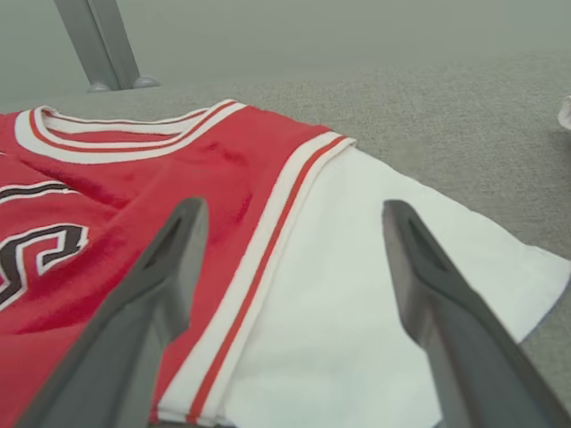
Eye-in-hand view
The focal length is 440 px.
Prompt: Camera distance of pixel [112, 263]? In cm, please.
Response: 18.4 centimetres.

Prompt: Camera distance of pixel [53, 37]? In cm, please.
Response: 57.4 centimetres.

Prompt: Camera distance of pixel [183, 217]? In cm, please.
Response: 9.9 centimetres.

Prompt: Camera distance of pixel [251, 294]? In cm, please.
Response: 17.9 centimetres.

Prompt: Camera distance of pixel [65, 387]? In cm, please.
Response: 6.4 centimetres.

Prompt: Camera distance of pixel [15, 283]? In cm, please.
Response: 17.9 centimetres.

